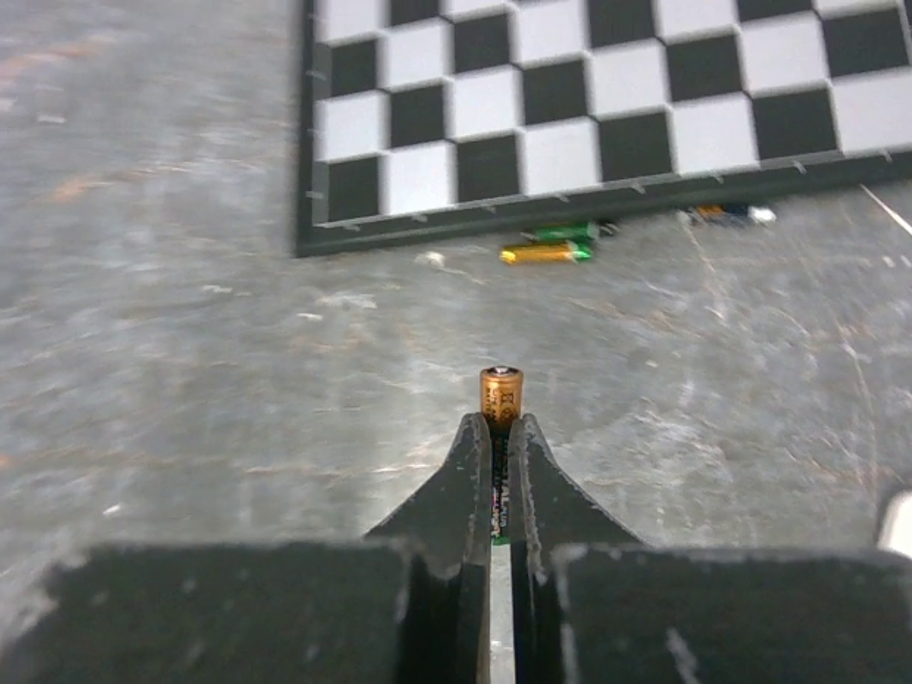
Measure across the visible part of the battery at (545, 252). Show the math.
Real size ≈ 4.4 cm
Edges: (500, 254), (591, 250)
Apparent size = √((591 - 500)² + (254 - 250)²) = 91 px
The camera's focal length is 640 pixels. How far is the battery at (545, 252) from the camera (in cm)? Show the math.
Depth = focal length · real size / apparent size = 640 · 4.4 / 91 = 30.9 cm
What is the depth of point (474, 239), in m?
0.33
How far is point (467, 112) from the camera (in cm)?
31.9
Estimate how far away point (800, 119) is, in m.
0.28
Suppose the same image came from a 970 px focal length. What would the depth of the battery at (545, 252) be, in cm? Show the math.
Depth = focal length · real size / apparent size = 970 · 4.4 / 91 = 46.9 cm
